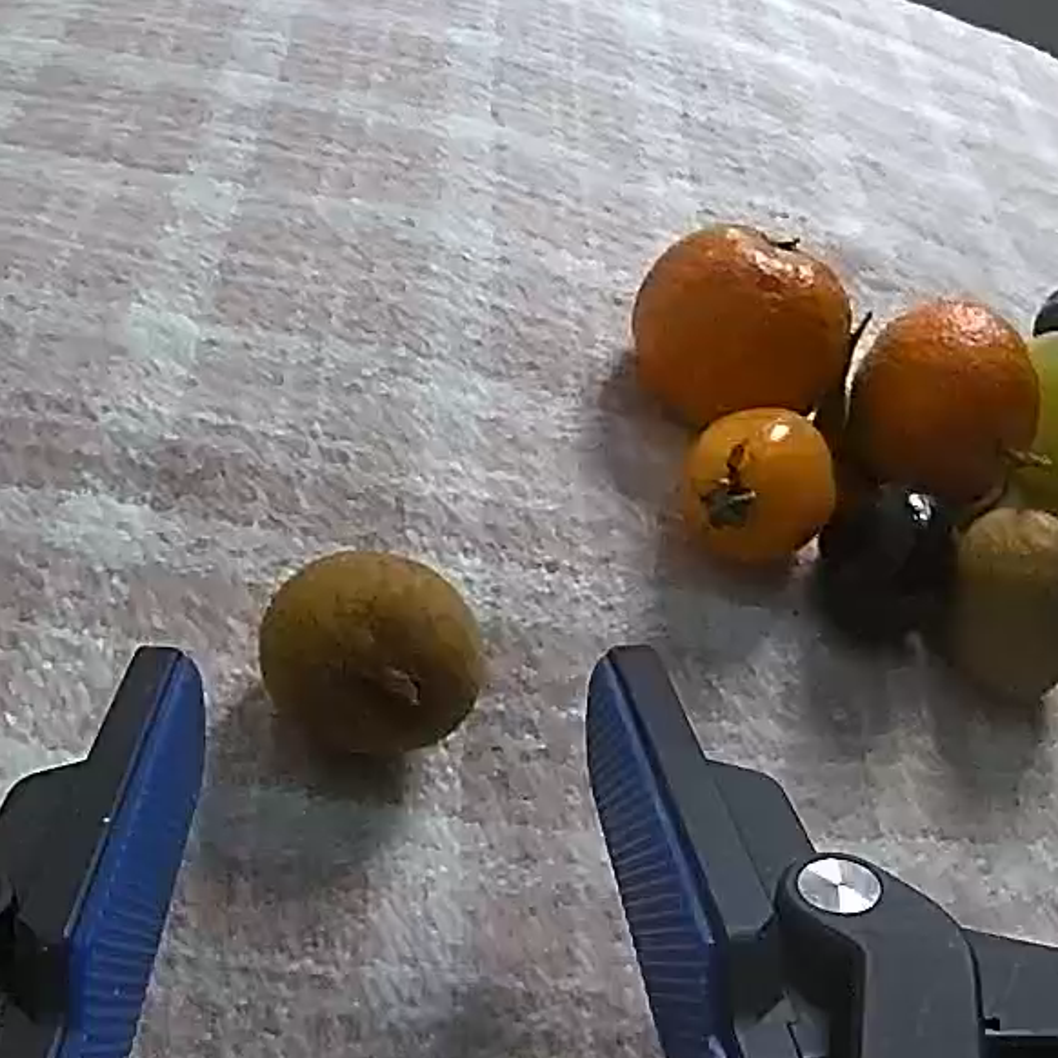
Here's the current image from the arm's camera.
- check: width of the brown kiwi at (373,660) < 5.1 cm? Return JSON.
- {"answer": true}
